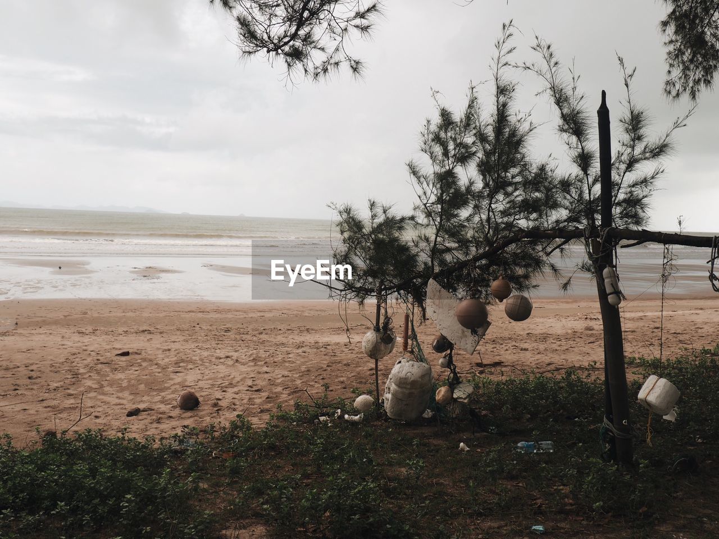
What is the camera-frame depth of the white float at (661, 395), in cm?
343.4
